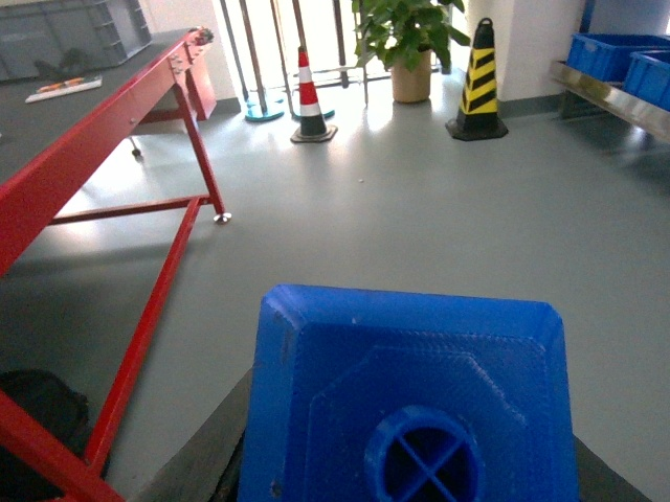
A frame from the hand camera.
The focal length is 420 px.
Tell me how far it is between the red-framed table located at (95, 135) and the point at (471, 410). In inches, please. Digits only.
48.6
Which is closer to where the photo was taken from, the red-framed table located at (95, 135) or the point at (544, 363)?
point at (544, 363)
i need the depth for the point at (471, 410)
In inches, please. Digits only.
2.4
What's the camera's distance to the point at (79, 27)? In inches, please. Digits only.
56.0
